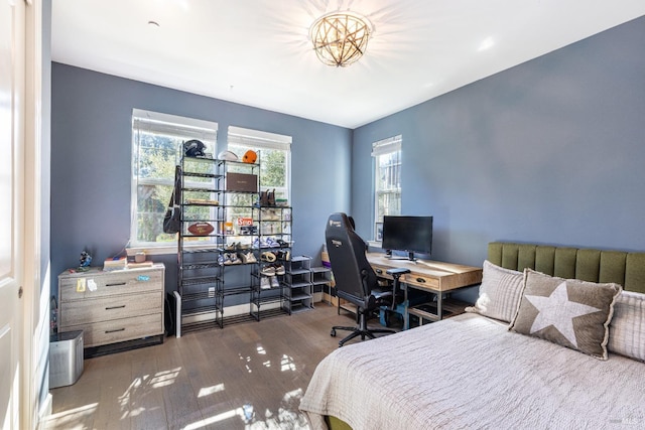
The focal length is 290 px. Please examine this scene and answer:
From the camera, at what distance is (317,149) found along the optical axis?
441cm

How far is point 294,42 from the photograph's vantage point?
2.39 metres

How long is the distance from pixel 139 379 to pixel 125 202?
1754 millimetres

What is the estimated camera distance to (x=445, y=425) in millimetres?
1064

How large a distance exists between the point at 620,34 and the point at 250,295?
4.22 metres

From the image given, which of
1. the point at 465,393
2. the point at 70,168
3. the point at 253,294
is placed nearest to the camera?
the point at 465,393

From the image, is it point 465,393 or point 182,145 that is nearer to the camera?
point 465,393

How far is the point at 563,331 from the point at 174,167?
3.72m

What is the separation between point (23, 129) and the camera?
133cm

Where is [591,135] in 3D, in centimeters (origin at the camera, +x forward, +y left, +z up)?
(227, -209, 62)

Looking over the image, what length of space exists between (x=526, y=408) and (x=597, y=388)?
46 centimetres

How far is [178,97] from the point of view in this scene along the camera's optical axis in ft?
11.0

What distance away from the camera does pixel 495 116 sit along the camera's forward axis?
2.88m

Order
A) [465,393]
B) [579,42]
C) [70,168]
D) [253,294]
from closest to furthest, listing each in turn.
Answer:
1. [465,393]
2. [579,42]
3. [70,168]
4. [253,294]

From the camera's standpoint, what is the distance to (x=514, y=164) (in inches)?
108

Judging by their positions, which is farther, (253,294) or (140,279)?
(253,294)

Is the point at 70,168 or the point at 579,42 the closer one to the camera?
the point at 579,42

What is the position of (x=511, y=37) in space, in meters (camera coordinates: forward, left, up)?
(2.28, -1.47, 1.38)

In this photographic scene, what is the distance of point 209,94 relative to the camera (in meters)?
3.47

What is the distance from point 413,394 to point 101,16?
310 cm

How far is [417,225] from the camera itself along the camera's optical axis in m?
3.37

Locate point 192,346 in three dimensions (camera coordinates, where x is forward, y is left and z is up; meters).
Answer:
(2.80, 1.24, -1.27)

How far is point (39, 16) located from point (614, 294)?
3.38 metres
